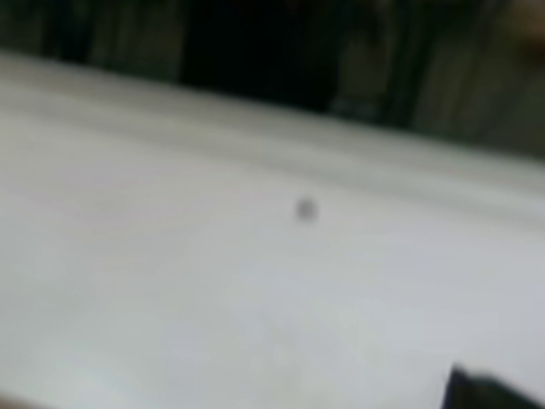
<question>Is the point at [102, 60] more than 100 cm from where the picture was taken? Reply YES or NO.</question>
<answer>NO</answer>
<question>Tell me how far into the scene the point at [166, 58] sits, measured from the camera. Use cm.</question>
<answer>about 67.4 cm</answer>
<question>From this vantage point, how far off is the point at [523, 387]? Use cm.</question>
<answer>about 71.7 cm</answer>
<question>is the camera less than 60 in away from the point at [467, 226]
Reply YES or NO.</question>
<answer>YES</answer>
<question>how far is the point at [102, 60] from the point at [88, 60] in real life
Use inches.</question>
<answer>about 0.5 in</answer>
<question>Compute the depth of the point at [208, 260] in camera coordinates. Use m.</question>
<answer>about 0.689 m</answer>
